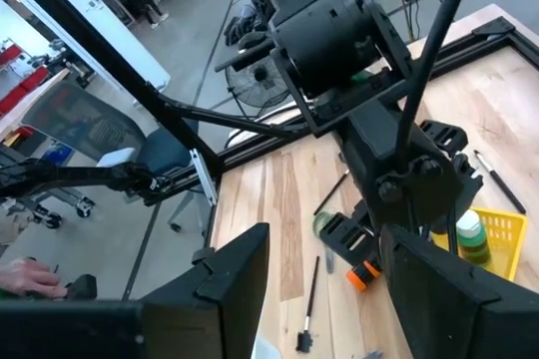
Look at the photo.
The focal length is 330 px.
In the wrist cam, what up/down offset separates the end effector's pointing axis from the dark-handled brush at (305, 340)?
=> 0.333 m down
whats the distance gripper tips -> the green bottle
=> around 0.319 m
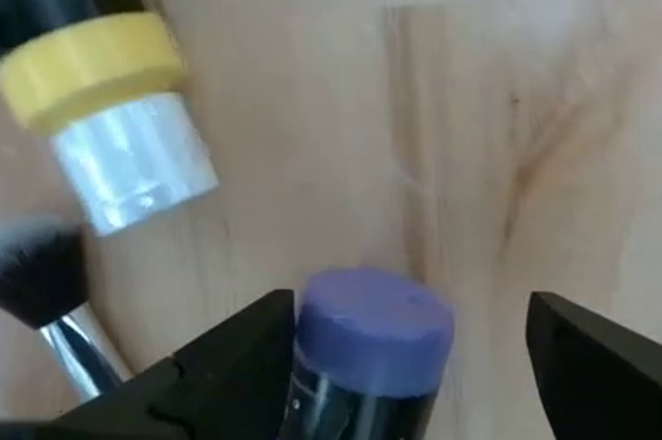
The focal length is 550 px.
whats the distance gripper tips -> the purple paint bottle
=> around 0.012 m
